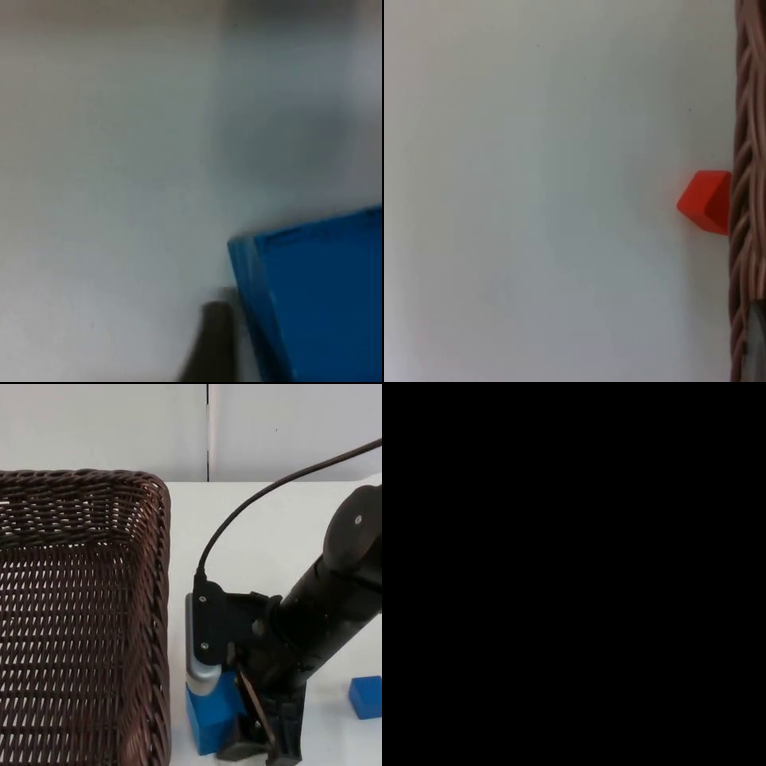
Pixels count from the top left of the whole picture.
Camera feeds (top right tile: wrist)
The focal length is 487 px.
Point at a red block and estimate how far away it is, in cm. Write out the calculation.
Pixel: (706, 200)
Endpoints: (702, 229), (704, 170)
Apparent size = √((704 − 702)² + (229 − 170)²) = 59 px
Actual size ≈ 3.8 cm
Depth = focal length × actual size ÷ apparent size = 487 × 3.8 ÷ 59 = 31.4 cm
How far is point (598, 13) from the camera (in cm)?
29.2
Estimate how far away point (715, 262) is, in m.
0.331
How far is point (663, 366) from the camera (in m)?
0.317
